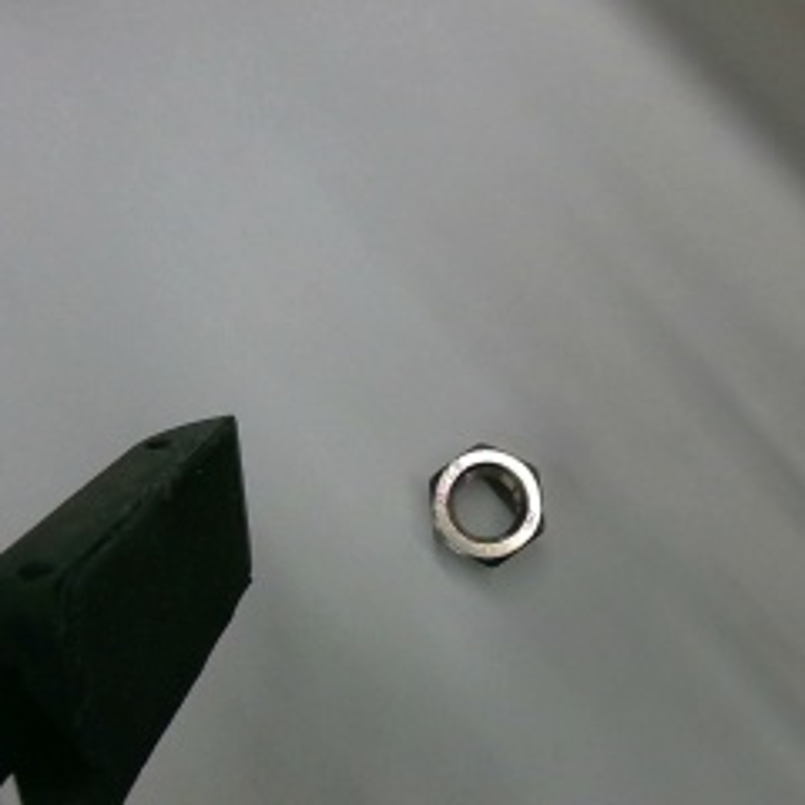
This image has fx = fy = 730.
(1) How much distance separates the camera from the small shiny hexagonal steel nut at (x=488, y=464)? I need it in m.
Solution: It's about 0.141 m away.
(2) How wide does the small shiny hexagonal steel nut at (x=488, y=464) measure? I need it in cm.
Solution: Close to 2.2 cm.
